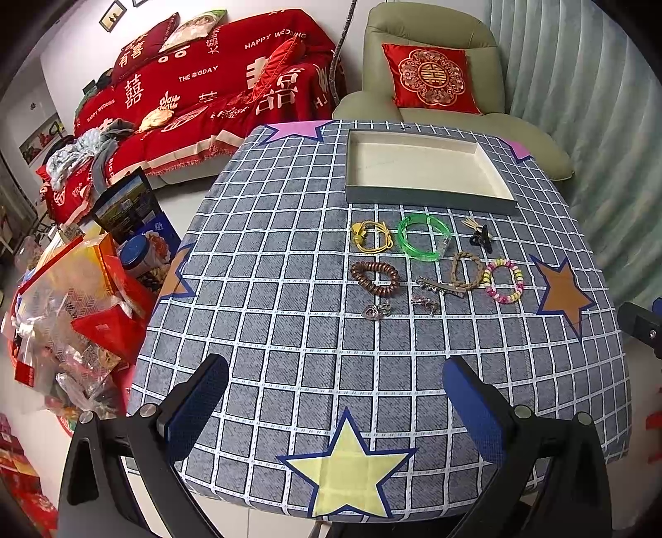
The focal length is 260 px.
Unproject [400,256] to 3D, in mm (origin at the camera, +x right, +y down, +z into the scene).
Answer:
(85, -34, 318)

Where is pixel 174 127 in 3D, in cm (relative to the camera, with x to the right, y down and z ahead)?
(-84.7, -82.7, 97.4)

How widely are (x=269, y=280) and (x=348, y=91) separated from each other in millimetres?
1652

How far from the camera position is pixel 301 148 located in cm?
48.6

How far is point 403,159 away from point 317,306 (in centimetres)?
33.6

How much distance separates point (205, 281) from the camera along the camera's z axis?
0.31 metres

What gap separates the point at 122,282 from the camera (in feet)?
1.24

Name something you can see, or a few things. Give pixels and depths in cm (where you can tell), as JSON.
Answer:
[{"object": "yellow cord bracelet", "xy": [371, 237]}, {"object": "brown coil band", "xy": [375, 278]}, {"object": "shallow tray", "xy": [430, 200], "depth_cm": 35.9}, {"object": "green bangle", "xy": [423, 237]}, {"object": "table", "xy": [290, 331], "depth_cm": 27.3}, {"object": "small silver heart charm", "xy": [375, 311], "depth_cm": 27.5}]

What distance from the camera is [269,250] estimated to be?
0.34 metres

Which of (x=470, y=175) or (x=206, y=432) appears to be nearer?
(x=206, y=432)

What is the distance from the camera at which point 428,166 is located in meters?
0.42

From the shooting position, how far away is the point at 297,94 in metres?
0.84

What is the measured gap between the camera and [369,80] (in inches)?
40.18

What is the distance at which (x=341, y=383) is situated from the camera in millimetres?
240

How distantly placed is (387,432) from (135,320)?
48.7cm

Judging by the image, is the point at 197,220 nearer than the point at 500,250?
No

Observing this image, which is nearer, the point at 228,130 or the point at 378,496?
the point at 378,496

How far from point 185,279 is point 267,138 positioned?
41.1 cm
